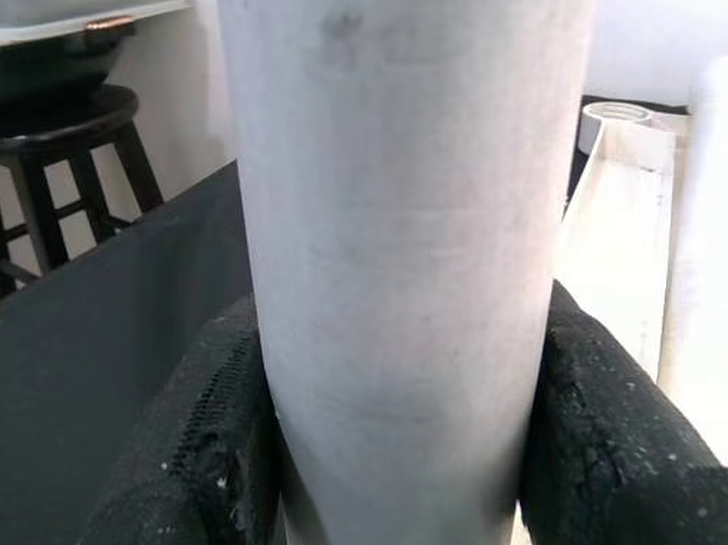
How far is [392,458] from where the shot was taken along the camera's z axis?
6.3 cm

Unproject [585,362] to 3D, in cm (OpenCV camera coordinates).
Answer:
(2.5, 1.0, 6.8)

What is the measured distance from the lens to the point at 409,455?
2.47 inches

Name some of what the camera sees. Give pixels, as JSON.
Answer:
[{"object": "short white stub", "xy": [714, 190]}]

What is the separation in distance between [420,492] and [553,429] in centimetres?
1.6

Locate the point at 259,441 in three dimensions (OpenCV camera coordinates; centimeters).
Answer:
(-1.2, 1.9, 6.8)

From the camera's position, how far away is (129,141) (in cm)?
78.1

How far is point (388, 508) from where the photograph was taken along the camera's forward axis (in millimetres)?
68

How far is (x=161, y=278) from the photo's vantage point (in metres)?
0.313

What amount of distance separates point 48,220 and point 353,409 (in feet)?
2.555

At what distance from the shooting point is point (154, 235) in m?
0.350

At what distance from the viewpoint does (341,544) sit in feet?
0.240

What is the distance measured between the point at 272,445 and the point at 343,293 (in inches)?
1.11

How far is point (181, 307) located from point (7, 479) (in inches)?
4.24

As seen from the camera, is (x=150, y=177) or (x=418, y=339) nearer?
(x=418, y=339)

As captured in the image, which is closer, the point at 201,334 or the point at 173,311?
the point at 201,334

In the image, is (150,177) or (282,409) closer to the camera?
(282,409)

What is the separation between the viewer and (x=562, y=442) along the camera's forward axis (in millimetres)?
65
